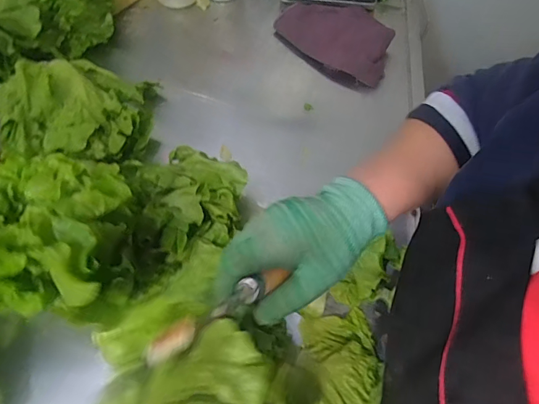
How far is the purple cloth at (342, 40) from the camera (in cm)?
64.4
